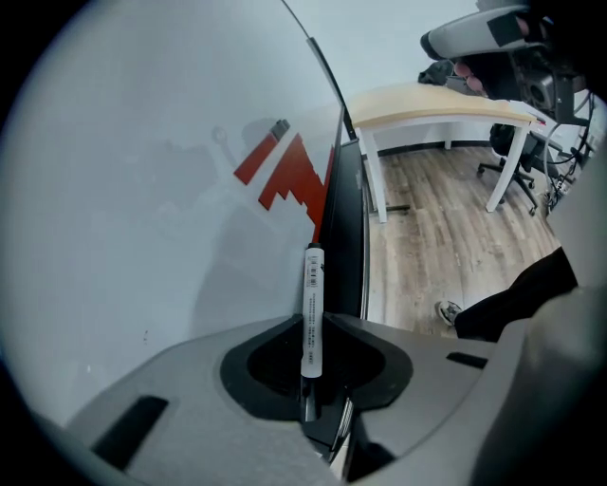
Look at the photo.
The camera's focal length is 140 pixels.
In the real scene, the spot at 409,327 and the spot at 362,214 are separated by 90 cm, point to point.
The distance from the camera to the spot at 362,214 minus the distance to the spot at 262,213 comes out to 7 cm.
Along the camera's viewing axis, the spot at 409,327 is 65 cm out.
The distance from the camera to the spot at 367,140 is 55 cm.
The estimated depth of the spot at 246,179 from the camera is 8 cm.
